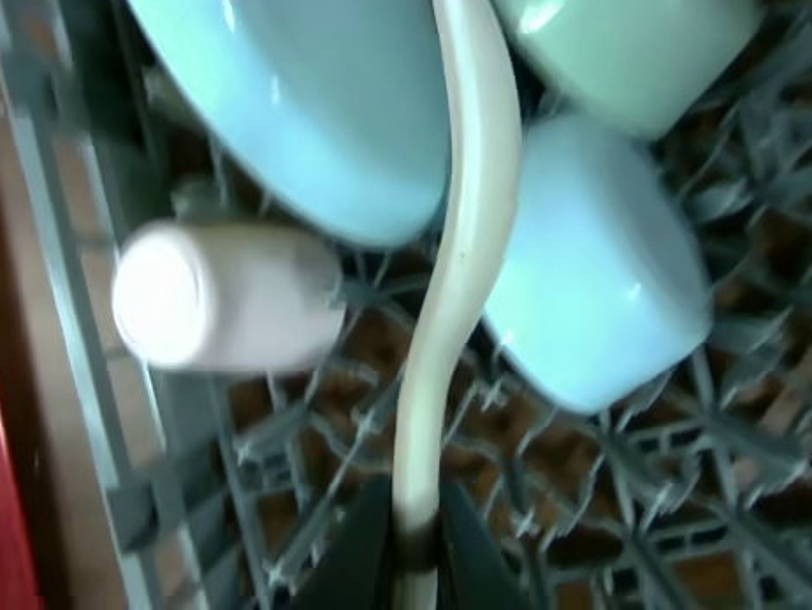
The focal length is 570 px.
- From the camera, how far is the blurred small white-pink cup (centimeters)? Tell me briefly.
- Depth: 21.9 cm.
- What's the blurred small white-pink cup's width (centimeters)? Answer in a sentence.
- That'd be about 6.5 cm.
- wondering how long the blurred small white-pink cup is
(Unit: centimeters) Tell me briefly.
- Looks like 10.1 cm.
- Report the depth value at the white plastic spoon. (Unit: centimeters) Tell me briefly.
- 8.0 cm or so.
